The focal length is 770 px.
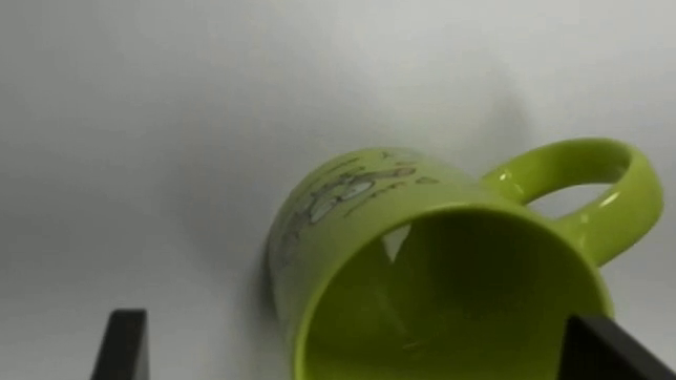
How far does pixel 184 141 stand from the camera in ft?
0.912

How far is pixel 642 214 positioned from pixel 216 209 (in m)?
0.140

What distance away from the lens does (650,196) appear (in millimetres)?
234

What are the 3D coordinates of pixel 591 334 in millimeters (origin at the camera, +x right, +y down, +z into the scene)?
(48, 28, 156)

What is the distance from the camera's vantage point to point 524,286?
0.255m

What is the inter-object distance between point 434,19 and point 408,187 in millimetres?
86

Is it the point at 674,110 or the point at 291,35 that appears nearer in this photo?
the point at 291,35

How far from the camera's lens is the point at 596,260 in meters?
0.228

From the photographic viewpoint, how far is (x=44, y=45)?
0.859 feet

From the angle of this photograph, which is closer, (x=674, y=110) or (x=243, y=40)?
(x=243, y=40)

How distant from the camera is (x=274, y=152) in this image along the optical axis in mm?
285

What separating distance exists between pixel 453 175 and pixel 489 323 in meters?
0.061

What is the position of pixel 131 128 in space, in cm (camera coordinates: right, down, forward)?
(-7.4, -2.3, 27.3)

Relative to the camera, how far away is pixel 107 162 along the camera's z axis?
10.79 inches

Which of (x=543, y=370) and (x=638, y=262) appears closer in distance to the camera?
(x=543, y=370)

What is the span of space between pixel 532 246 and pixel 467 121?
7.3 cm

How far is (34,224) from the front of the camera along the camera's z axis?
274 mm

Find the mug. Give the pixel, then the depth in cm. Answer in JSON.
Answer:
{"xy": [441, 358], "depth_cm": 28.1}
